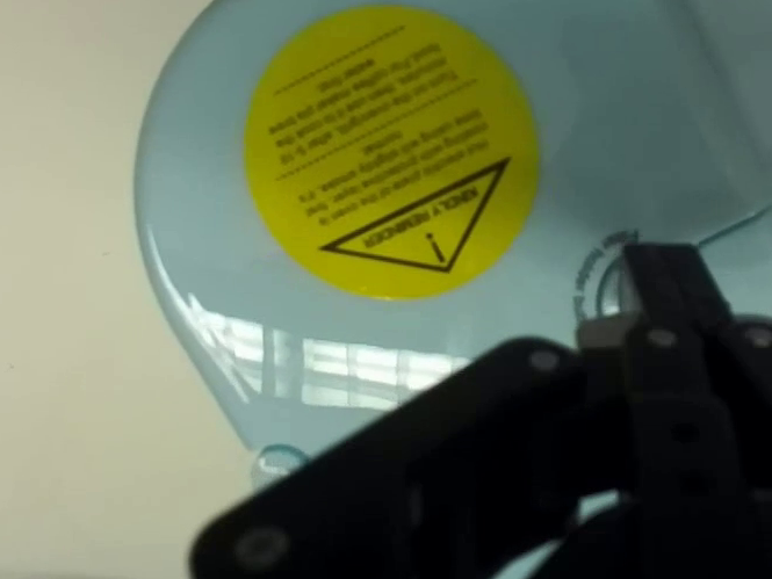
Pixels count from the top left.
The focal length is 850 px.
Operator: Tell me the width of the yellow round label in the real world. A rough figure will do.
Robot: 64 millimeters
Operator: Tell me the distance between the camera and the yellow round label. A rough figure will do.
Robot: 181 millimeters
